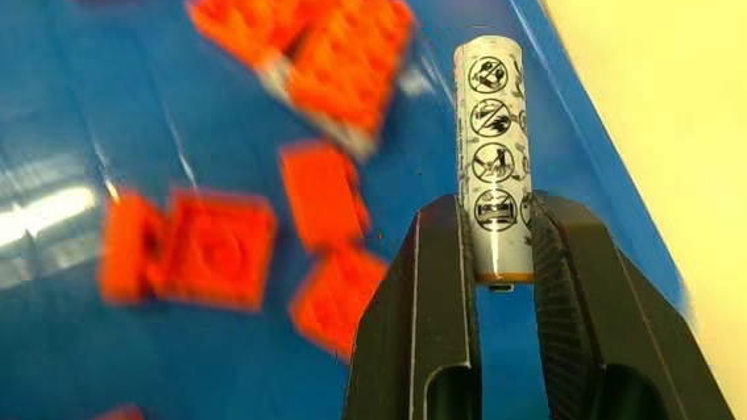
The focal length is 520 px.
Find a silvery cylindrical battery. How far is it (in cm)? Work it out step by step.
Location: (493, 149)
Edge pixels: (457, 161), (528, 158)
Size in pixels = √((528 − 457)² + (161 − 158)²) = 71 px
True size ≈ 1.4 cm
Depth = focal length × true size ÷ size in pixels = 520 × 1.4 ÷ 71 = 10.3 cm
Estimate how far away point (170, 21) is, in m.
0.189
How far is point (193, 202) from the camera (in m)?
0.162
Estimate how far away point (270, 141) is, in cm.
18.2
